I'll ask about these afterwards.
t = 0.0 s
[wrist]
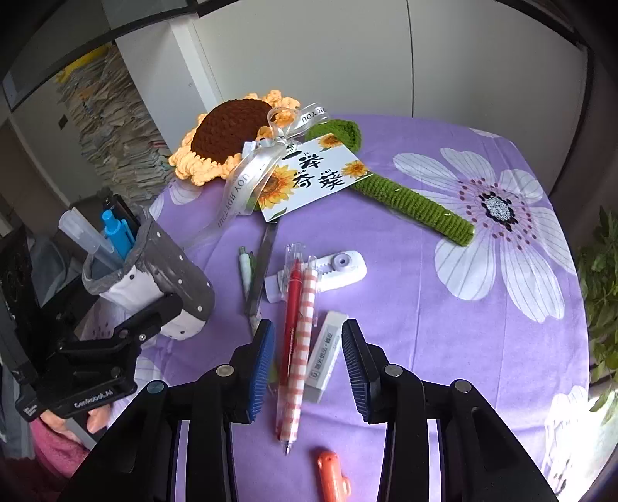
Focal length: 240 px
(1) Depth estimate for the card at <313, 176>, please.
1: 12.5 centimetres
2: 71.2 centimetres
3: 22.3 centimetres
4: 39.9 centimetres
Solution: 3
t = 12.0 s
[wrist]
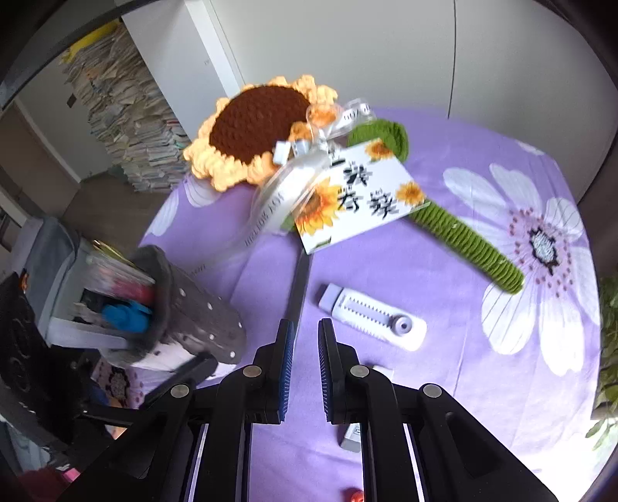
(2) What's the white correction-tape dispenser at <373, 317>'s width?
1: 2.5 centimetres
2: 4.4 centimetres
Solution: 1
